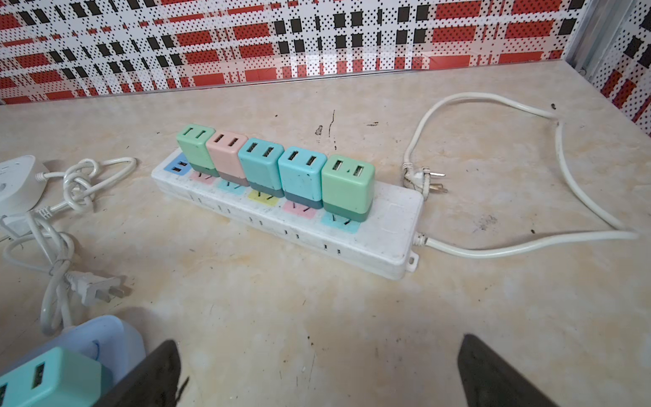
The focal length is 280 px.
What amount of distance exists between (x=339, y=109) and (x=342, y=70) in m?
0.169

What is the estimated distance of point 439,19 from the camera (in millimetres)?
486

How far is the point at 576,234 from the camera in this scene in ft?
0.835

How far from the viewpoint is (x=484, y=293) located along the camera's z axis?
23.4cm

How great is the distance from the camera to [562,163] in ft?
0.962

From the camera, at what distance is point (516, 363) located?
20.2 centimetres

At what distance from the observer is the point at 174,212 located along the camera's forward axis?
32.3cm

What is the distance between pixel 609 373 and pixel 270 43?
0.593m

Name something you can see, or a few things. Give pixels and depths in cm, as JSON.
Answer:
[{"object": "tabletop", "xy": [343, 343], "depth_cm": 21.9}]

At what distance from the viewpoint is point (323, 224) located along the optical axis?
25.4 cm

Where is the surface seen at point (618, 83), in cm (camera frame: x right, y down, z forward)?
(44.8, -17.2, 44.8)

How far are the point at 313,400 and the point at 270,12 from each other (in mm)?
544

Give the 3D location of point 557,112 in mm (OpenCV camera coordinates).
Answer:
(300, -111, 377)

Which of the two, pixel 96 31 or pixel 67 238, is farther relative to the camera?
pixel 96 31

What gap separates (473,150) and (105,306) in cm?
42.1

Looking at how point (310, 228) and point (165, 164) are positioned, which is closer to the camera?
point (310, 228)

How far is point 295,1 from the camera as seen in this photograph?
48.2 centimetres

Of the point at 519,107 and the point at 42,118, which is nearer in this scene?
the point at 519,107
